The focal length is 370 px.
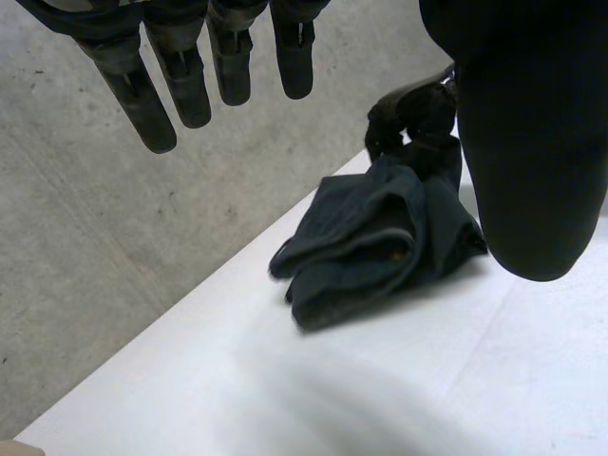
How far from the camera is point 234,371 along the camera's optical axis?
395 millimetres

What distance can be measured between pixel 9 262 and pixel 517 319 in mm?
650

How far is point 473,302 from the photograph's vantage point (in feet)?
1.023

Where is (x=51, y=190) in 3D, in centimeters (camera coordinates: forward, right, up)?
(57.3, -39.2, 6.3)

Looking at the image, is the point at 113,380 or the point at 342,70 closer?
the point at 113,380

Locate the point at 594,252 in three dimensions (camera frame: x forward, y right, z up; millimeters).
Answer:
(294, 230, -17)

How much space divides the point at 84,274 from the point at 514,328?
1.993ft

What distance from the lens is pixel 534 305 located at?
0.279m

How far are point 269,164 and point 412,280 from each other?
50.4 centimetres

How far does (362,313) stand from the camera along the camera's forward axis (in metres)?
0.372

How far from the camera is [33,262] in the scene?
560mm

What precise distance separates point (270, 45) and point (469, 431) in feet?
2.613

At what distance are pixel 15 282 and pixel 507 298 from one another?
25.29 inches

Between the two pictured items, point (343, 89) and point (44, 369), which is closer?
point (44, 369)

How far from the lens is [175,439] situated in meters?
0.350

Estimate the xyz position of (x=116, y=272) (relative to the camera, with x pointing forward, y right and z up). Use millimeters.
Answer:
(628, -319, -69)

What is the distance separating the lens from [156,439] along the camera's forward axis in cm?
36.4

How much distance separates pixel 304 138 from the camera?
2.800 ft

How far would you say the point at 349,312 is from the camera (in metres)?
0.381

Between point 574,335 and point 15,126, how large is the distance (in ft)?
2.338

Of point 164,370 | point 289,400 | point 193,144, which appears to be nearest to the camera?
point 289,400

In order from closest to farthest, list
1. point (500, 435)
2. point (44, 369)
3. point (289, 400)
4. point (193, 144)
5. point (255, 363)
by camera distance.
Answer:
point (500, 435), point (289, 400), point (255, 363), point (44, 369), point (193, 144)
